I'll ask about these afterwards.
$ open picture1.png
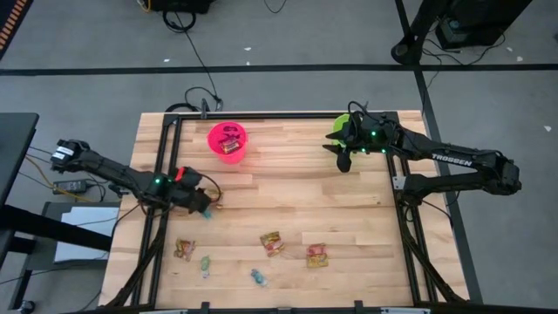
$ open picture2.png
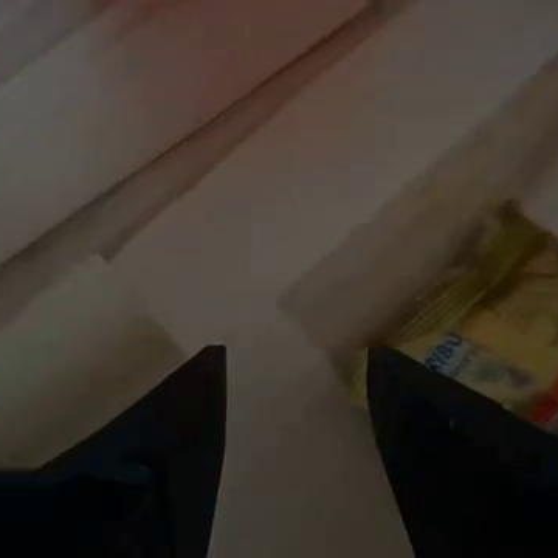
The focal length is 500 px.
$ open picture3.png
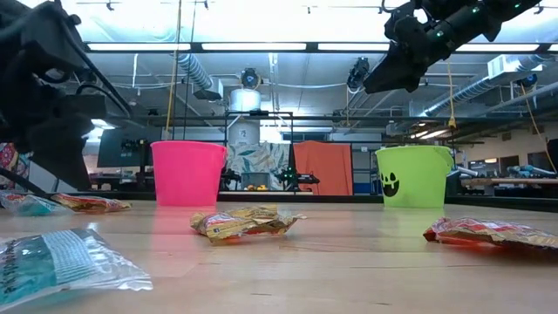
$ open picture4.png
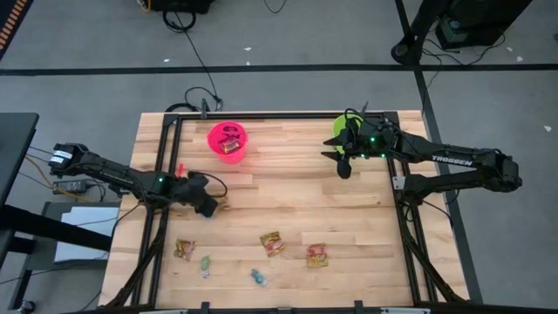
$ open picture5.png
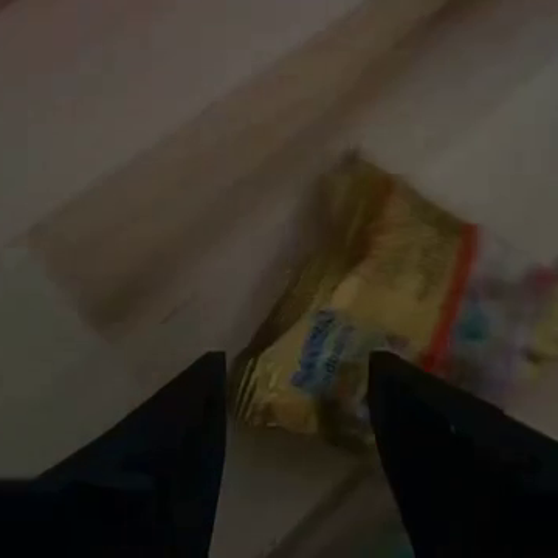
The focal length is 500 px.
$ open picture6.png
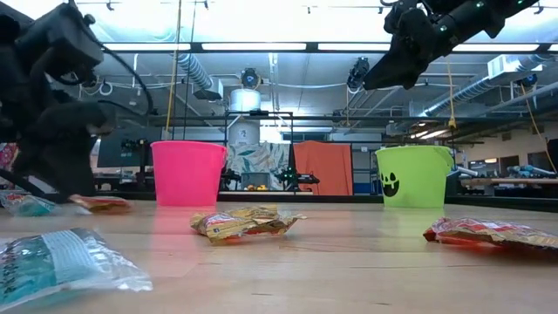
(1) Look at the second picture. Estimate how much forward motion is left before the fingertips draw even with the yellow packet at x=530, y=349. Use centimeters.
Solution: 2.2 cm
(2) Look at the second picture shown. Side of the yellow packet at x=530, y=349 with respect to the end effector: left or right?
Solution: right
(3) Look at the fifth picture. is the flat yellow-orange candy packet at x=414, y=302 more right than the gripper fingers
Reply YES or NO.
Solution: YES
